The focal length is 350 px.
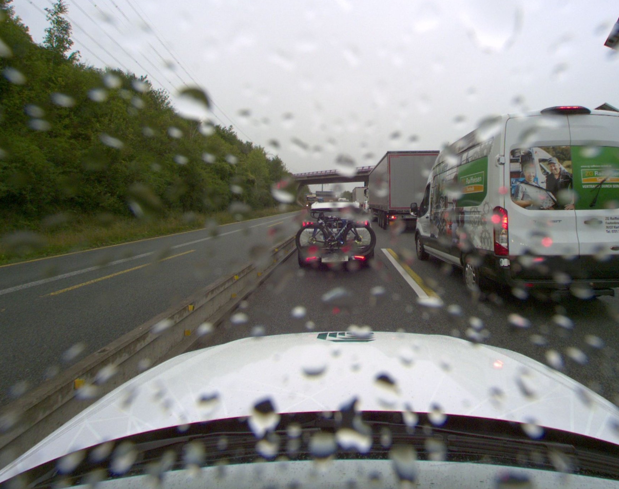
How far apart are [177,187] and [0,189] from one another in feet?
51.1

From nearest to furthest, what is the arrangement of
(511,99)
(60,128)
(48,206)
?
(511,99) → (48,206) → (60,128)

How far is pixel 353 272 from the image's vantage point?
6983 millimetres

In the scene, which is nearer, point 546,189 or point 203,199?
point 546,189

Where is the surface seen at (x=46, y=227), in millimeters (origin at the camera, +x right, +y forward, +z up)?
(-10973, 15728, 807)

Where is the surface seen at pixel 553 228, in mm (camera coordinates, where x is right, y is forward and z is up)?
(3125, 4132, 201)

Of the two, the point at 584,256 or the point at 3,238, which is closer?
the point at 584,256

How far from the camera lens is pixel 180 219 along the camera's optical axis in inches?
991

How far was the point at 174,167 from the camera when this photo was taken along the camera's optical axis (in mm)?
28630

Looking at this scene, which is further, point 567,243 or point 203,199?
point 203,199

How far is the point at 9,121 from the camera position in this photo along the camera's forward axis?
18208 millimetres

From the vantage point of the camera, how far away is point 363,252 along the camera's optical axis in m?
7.01

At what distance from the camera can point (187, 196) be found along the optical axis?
3017 cm

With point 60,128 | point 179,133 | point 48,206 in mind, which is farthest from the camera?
point 179,133

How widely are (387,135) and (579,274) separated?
42.4ft

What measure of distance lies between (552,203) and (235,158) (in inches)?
1725

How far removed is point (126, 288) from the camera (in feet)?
22.4

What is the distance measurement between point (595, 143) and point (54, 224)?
18.8 meters

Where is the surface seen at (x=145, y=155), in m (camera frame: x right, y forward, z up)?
(-11.56, 25.31, 6.36)

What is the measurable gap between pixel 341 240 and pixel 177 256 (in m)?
5.62

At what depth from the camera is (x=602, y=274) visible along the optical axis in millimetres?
4033

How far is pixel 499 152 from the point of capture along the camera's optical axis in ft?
13.9

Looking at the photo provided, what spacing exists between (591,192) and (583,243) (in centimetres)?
65
